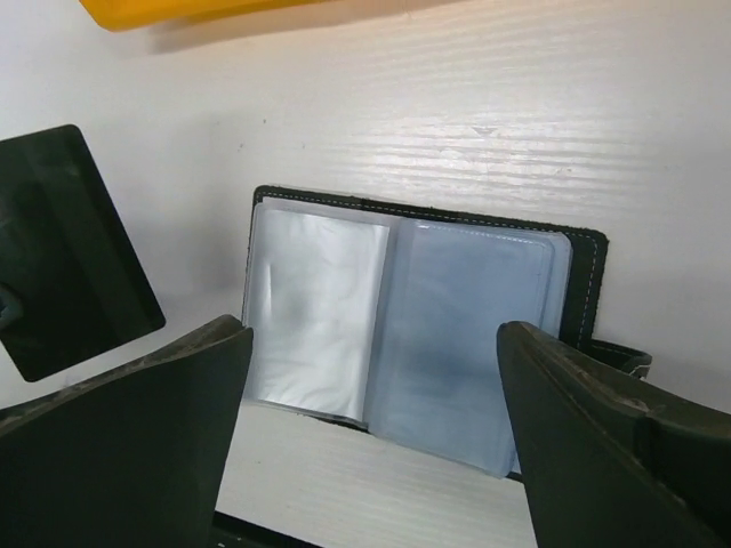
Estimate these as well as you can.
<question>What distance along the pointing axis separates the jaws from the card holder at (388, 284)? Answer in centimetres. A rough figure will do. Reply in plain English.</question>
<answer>The along-axis distance from the fingertips to the card holder at (388, 284) works out to 5 cm.</answer>
